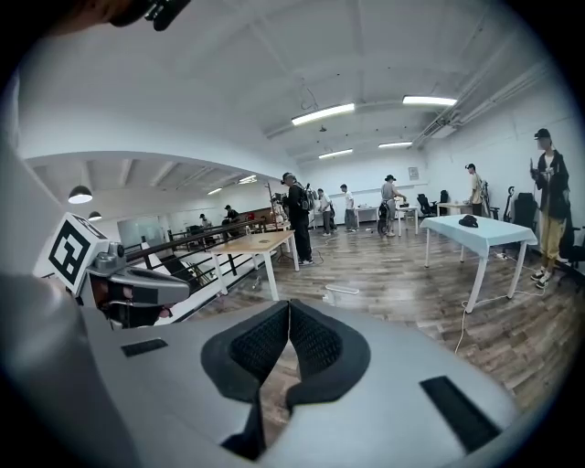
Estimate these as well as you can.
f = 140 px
Operator: For this photo, is point (381, 244) or point (335, 156) closer to the camera?
Robot: Point (381, 244).
Operator: Which of point (299, 121) and point (254, 124) is at the greater distance from the camera?
Robot: Point (254, 124).
Operator: What's farther from the viewpoint: point (406, 208) or point (413, 248)?
Robot: Point (406, 208).
Operator: Determine whether point (337, 260) is located at a distance greater than 1m from the camera. (yes/no)
Robot: Yes.
